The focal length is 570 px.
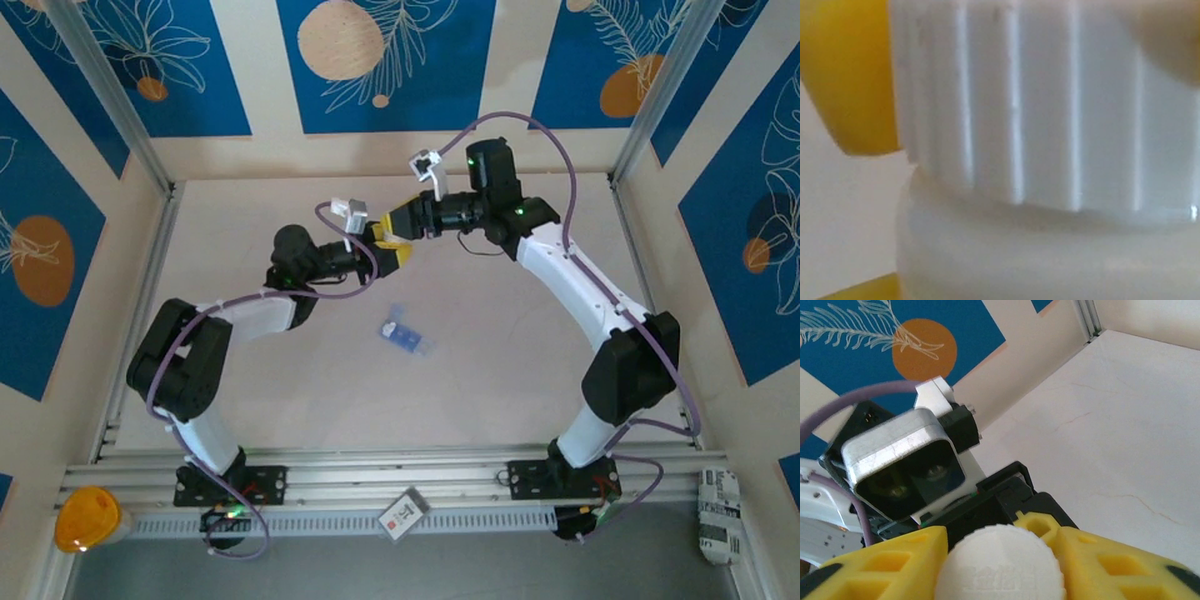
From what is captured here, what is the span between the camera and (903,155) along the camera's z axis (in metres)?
0.634

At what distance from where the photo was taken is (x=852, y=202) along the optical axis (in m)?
0.548

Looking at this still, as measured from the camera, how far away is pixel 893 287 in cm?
8.3

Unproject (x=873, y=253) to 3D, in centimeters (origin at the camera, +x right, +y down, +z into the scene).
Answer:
(-10.0, 8.1, 49.9)

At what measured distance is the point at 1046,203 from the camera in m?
0.050

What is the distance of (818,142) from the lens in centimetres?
61.8

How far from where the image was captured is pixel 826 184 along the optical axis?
563 millimetres

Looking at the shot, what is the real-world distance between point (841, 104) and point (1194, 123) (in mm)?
36

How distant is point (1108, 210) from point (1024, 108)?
12 mm

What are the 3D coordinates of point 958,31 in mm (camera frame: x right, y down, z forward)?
(-3, -9, 45)

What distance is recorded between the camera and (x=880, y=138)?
64 mm

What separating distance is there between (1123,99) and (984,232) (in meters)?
0.019

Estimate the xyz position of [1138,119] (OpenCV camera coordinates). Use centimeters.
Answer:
(1.1, -0.2, 4.5)

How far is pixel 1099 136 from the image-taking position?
46 millimetres

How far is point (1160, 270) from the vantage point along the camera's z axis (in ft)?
0.160

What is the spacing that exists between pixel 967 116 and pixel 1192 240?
2.2 cm
